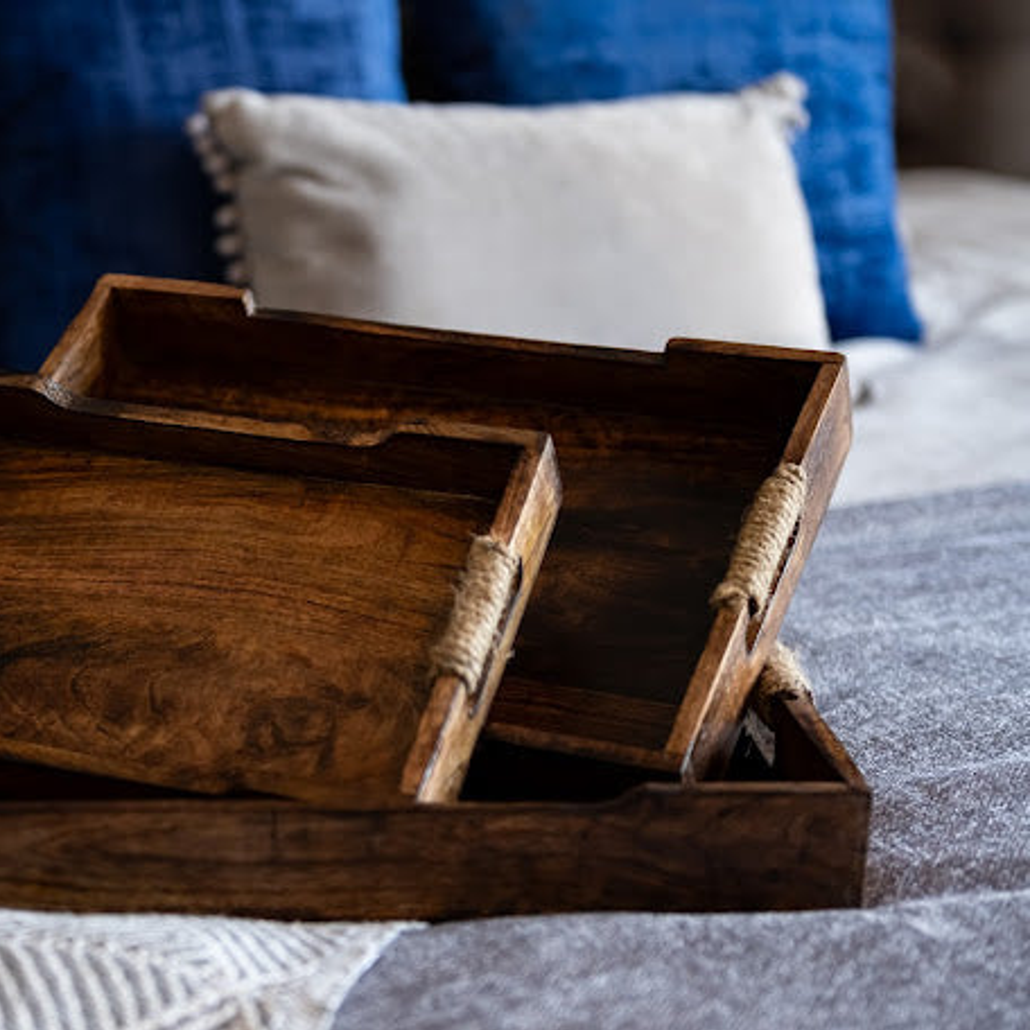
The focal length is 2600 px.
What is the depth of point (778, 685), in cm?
117.5
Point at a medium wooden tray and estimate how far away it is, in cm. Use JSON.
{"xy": [227, 843], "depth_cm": 105.6}
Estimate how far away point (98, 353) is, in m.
1.34
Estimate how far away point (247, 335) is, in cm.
133.6
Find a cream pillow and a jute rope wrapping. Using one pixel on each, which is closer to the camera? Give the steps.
Cream pillow: pixel (525, 215), depth ≈ 165.9 cm
Jute rope wrapping: pixel (477, 613), depth ≈ 108.5 cm
Depths: 108.5 < 165.9
Closer to the camera: jute rope wrapping
